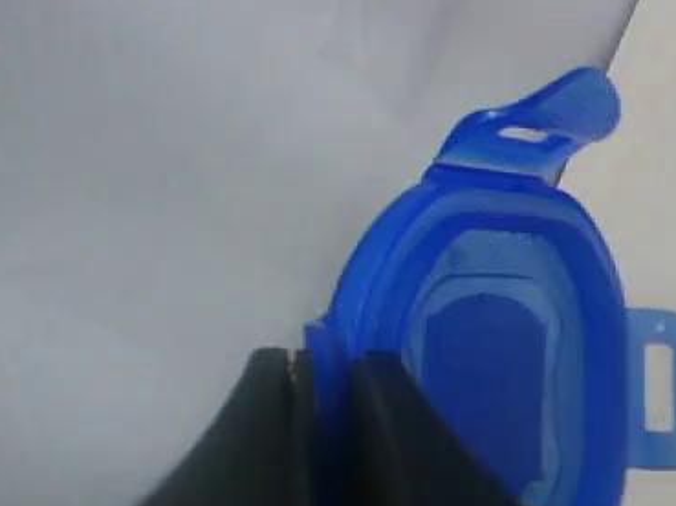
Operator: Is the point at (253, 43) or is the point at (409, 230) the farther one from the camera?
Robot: the point at (253, 43)
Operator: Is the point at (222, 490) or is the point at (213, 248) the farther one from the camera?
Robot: the point at (213, 248)
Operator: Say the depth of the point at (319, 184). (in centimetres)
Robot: 47.5 cm, roughly.
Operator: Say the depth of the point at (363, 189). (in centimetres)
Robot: Looks like 49.0 cm.
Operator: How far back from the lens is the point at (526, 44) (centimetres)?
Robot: Close to 53.9 cm.
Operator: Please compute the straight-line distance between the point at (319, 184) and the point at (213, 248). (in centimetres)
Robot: 6.8 cm
